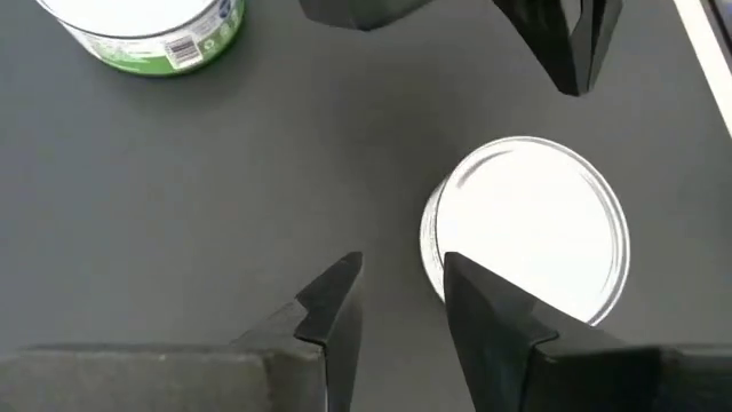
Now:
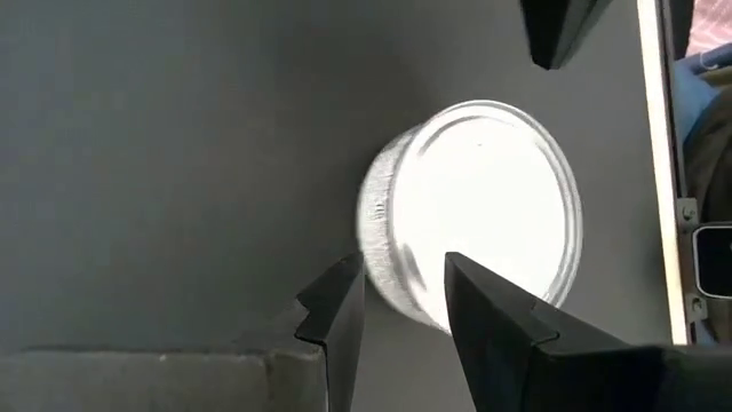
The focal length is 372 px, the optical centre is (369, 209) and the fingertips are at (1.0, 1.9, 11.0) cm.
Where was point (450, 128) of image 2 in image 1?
[485, 163]
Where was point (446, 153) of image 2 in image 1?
[484, 185]
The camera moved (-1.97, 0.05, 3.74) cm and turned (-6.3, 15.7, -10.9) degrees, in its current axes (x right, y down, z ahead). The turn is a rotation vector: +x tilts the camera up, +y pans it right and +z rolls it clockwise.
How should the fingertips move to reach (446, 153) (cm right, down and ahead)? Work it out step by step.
In image 1: (484, 185)
Lens distortion: small
Without the rotation = (484, 185) rotated by (6.3, -15.7, 10.9) degrees = (386, 158)
Parallax in x = 386 - 446 = -60 px
Pixels from centre = 386 - 369 = 17 px
Depth = (focal length * move right - pixels from centre * move ahead) / parallax = (372 * (-1.97) - 17 * 3.74) / (-60) = (-732.84 - 63.58) / (-60) = -796.42 / (-60) = 13.3 cm
Right of the camera = (x - centre x) * depth / focal length = (446 - 369) * 13.3 / 372 = 2.8 cm
Down from the camera = (y - centre y) * depth / focal length = (153 - 209) * 13.3 / 372 = -2.0 cm
Offset = (right, down, depth) - fingertips = (2.8, -2.0, 13.3) - (1.0, 1.9, 11.0) = (1.8, -3.9, 2.3) cm
Between the fingers? no
